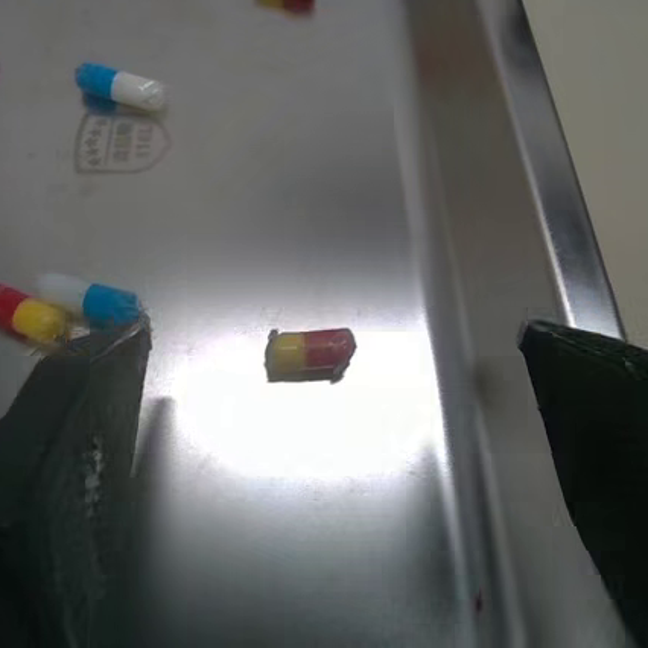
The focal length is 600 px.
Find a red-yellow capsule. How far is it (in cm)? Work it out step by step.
Pixel: (311, 352)
Opposite edges: (265, 355), (353, 355)
Size in the image = 353 - 265 = 88 px
True size ≈ 1.8 cm
Distance = focal length × true size / size in the image = 600 × 1.8 / 88 = 12.3 cm
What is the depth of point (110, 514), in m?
0.08
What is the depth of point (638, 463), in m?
0.07
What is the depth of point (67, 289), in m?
0.13
